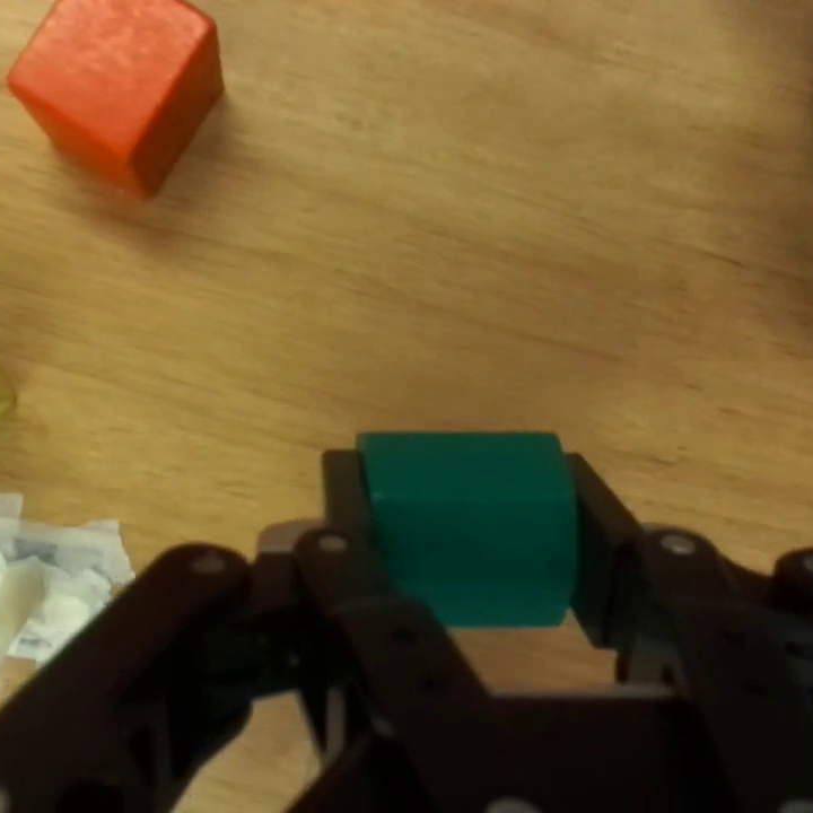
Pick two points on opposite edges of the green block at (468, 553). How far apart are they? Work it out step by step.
Actual size ~ 3.7 cm
Opposite edges: (468, 433), (468, 628)
Apparent size = 628 - 433 = 195 px
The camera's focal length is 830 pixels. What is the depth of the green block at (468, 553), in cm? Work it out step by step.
Depth = focal length * actual size / apparent size = 830 * 3.7 / 195 = 15.7 cm
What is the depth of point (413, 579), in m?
0.147
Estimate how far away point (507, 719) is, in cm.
8.6
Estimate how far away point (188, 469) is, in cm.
19.2
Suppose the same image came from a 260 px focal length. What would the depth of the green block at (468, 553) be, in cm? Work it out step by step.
Depth = focal length * actual size / apparent size = 260 * 3.7 / 195 = 4.9 cm
